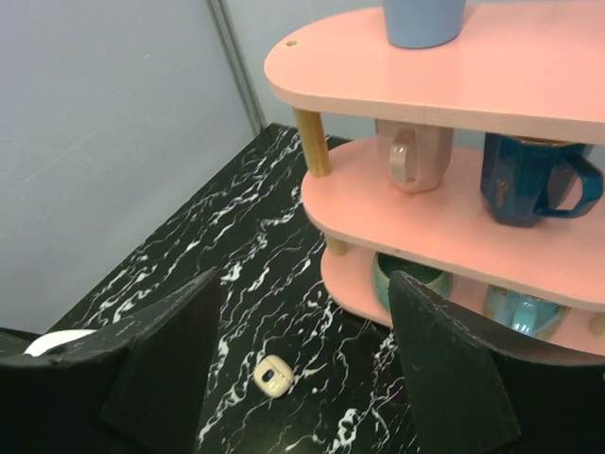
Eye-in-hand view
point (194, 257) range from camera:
27.6 inches
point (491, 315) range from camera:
17.6 inches
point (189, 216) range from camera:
31.0 inches
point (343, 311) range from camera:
22.2 inches
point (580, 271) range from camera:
12.8 inches
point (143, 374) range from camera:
3.2 inches
